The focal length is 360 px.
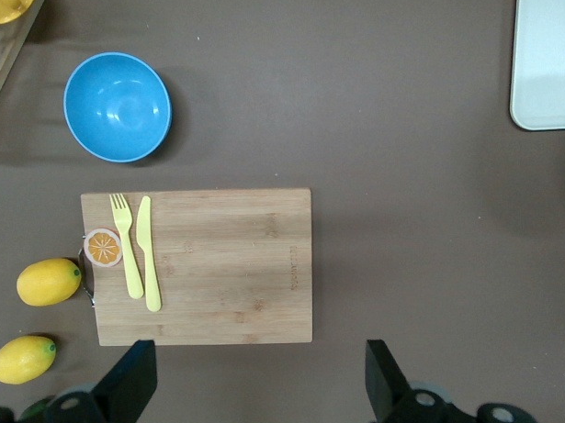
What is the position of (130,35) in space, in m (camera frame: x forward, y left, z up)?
(0.486, 0.207, 0.242)

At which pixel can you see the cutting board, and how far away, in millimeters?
(217, 264), 525 millimeters

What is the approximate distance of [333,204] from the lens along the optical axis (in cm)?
52.2

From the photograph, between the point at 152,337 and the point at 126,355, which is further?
the point at 152,337

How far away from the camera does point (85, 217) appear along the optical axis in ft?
1.684

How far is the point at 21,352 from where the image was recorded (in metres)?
0.513

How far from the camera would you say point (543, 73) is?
0.488 metres

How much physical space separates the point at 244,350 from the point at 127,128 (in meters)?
0.376

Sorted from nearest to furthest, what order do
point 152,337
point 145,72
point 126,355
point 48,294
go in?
point 126,355
point 145,72
point 48,294
point 152,337

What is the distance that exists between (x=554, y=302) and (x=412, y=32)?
462mm

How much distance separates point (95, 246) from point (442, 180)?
0.515 m

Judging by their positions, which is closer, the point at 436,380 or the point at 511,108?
the point at 511,108

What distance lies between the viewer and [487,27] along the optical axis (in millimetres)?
482

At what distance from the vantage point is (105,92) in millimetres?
476

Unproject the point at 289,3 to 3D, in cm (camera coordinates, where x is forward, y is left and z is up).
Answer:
(47.8, -1.0, 28.1)

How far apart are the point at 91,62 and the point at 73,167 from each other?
6.17 inches

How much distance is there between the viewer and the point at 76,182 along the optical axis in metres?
0.519

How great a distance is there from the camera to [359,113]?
501 millimetres
